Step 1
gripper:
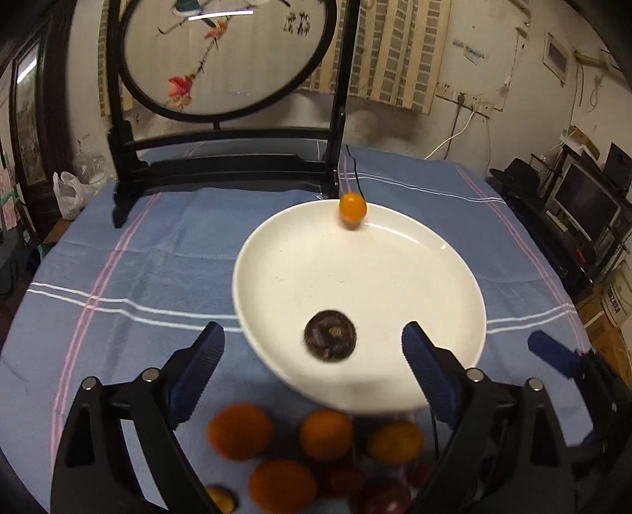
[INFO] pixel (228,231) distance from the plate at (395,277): 21 centimeters
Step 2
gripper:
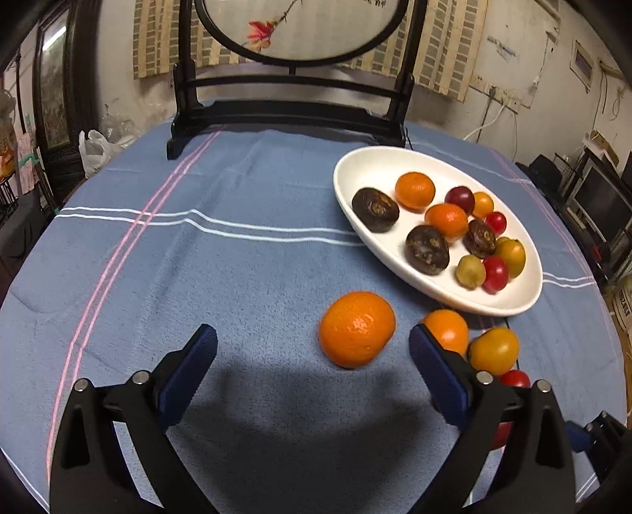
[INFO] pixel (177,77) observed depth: 24 centimeters
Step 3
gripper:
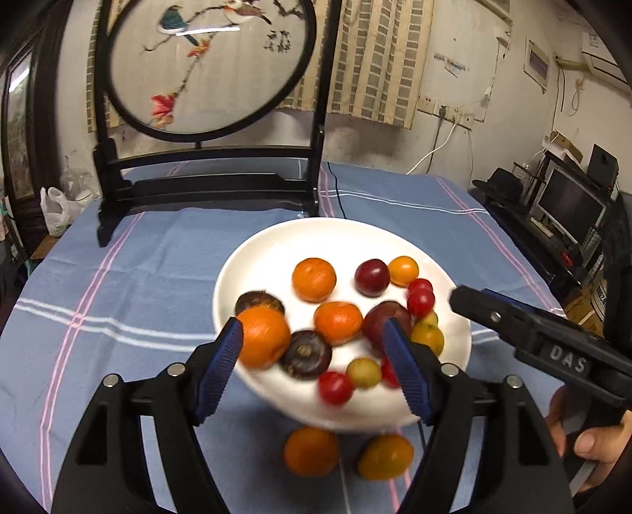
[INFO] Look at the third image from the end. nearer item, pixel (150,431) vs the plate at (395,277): Pixel (150,431)
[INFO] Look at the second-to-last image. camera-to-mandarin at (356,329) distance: 12 centimeters
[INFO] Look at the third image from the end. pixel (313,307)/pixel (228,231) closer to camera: Pixel (313,307)
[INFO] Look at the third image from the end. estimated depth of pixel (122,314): 19 centimeters
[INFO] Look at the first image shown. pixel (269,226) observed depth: 26 centimeters
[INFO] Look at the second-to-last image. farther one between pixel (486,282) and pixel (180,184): Pixel (180,184)
